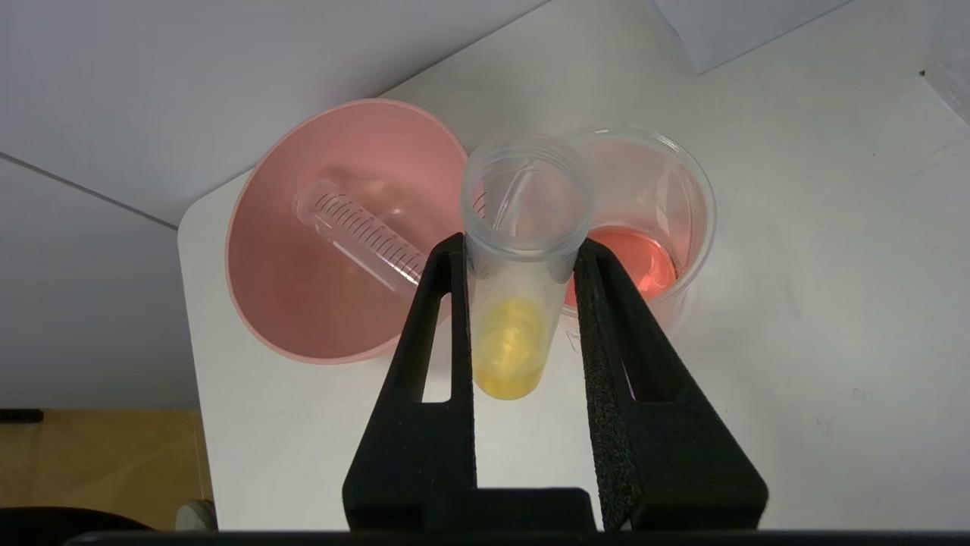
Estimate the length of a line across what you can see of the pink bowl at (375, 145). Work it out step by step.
Actual size ≈ 14.8 cm
Opposite edges: (272, 347), (412, 105)
Apparent size = √((412 - 272)² + (347 - 105)²) = 280 px
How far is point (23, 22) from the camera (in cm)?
24.5
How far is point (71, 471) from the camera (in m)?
1.44
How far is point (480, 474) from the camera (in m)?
0.28
